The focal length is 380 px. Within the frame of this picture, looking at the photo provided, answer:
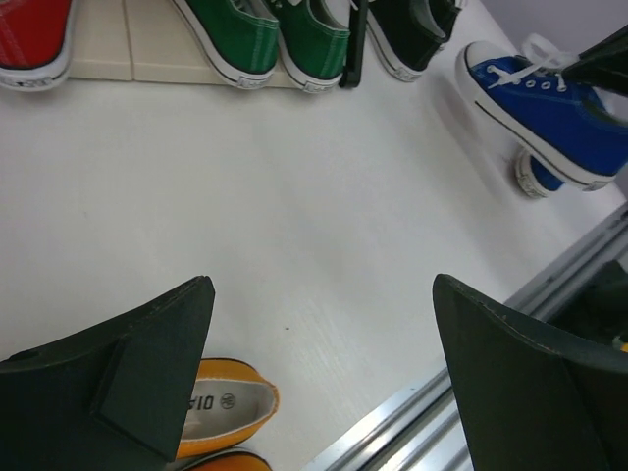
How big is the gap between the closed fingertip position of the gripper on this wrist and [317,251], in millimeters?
242

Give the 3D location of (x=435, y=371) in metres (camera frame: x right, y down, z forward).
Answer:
(0.119, 0.139, 0.392)

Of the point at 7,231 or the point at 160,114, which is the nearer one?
the point at 7,231

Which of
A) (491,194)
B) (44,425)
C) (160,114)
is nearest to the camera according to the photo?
(44,425)

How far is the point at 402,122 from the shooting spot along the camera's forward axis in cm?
50.8

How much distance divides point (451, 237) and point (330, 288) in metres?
0.18

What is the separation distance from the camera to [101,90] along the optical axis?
36.8 centimetres

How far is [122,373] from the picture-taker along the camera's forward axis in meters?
0.08

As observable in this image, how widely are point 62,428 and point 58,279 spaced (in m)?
0.28

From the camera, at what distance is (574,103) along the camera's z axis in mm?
415

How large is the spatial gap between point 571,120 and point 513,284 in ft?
0.66

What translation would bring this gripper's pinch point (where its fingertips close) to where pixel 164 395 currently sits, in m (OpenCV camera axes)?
(-0.044, 0.025, -0.044)

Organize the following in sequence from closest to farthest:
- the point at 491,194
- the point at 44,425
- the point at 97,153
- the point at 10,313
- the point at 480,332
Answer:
the point at 44,425 < the point at 480,332 < the point at 10,313 < the point at 97,153 < the point at 491,194

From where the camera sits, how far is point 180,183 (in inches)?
14.33

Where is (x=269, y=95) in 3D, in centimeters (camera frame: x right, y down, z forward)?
(-5.7, -16.2, 44.1)

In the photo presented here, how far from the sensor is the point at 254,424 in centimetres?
25.2

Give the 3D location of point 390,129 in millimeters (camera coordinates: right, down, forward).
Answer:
(92, -138, 494)

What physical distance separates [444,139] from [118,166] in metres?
0.40

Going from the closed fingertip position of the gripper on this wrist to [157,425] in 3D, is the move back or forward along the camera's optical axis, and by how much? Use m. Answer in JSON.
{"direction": "back", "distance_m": 0.048}

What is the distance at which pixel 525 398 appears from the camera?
0.08 m

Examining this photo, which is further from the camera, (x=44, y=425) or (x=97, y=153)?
(x=97, y=153)

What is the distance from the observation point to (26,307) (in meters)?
0.28

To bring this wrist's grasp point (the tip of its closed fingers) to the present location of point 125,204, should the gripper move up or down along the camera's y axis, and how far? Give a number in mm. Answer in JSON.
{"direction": "up", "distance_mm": 47}

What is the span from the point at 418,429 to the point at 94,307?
30.7 centimetres

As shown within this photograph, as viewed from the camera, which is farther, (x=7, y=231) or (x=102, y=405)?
(x=7, y=231)

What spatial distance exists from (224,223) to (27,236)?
156 mm

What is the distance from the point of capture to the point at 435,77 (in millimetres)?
570
